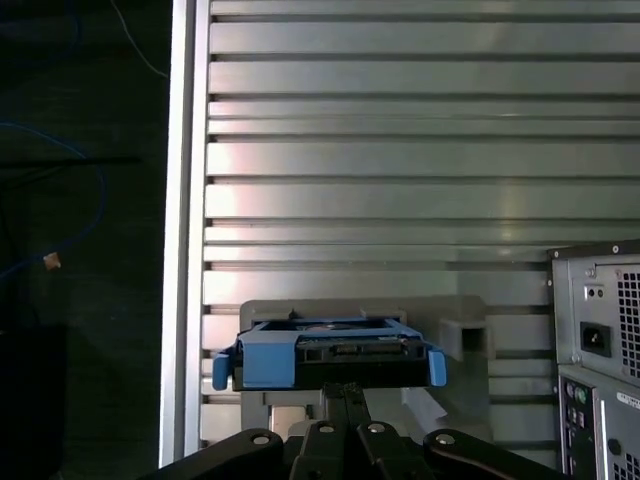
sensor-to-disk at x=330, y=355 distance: 0.202m
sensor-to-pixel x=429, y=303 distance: 0.350m
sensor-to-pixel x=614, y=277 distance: 0.294m
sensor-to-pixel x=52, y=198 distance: 1.176m
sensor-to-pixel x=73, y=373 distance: 1.133m
